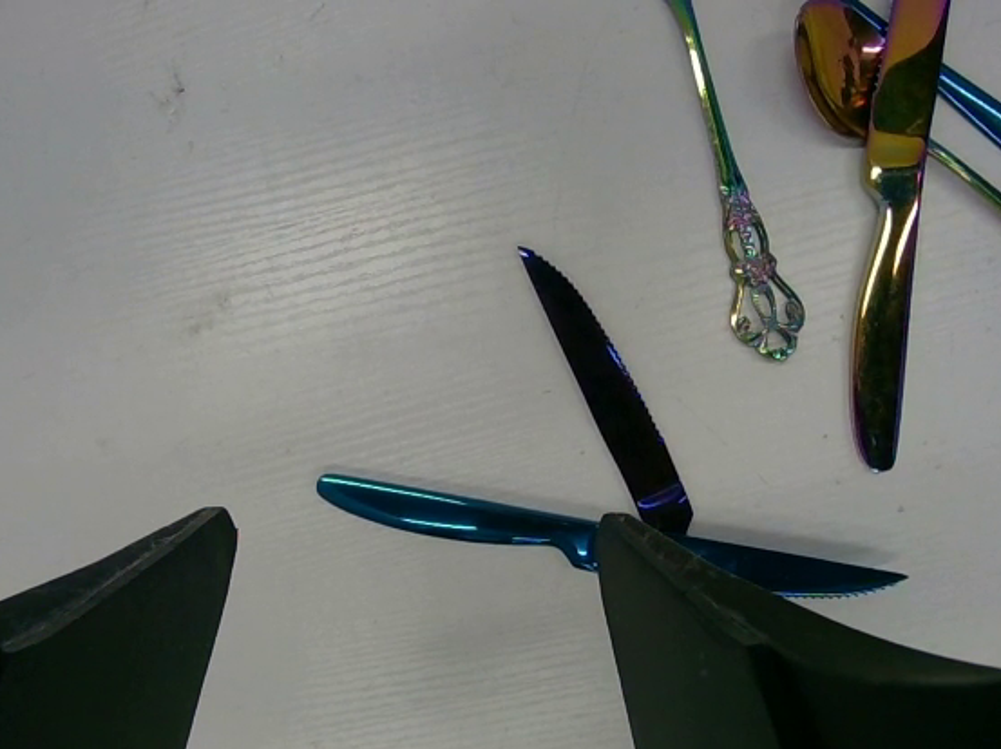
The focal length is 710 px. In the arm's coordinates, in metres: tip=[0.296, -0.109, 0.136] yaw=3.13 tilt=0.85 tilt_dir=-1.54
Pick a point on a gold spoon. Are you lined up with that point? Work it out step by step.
Gold spoon: at (838, 46)
Spot straight below the gripper: (444, 478)
Offset right in the image ≈ 0.133 m
Offset up in the image ≈ 0.148 m
Image right, in the arm's axes = (cos(yaw), sin(yaw)) = (cos(3.13), sin(3.13)) = (-1.000, 0.012)
Image up, in the arm's axes = (-sin(yaw), cos(yaw)) = (-0.012, -1.000)
Move = offset right × image right + offset up × image up = 0.133 × (-1.000, 0.012) + 0.148 × (-0.012, -1.000) = (-0.135, -0.146) m
Goal = tip + move = (0.296, -0.109) + (-0.135, -0.146) = (0.161, -0.255) m
Length of the move = √((-0.135)² + (-0.146)²) = 0.199 m
Lined up (within 0.02 m)? 0.199 ≥ 0.02, so no
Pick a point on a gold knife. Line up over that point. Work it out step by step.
Gold knife: at (904, 98)
Spot straight below the gripper: (444, 478)
Offset right in the image ≈ 0.157 m
Offset up in the image ≈ 0.132 m
Image right, in the arm's axes = (cos(yaw), sin(yaw)) = (cos(3.13), sin(3.13)) = (-1.000, 0.012)
Image up, in the arm's axes = (-sin(yaw), cos(yaw)) = (-0.012, -1.000)
Move = offset right × image right + offset up × image up = 0.157 × (-1.000, 0.012) + 0.132 × (-0.012, -1.000) = (-0.159, -0.130) m
Goal = tip + move = (0.296, -0.109) + (-0.159, -0.130) = (0.137, -0.239) m
Length of the move = √((-0.159)² + (-0.130)²) = 0.205 m
Lined up before the move (within 0.02 m)? 0.205 ≥ 0.02, so no
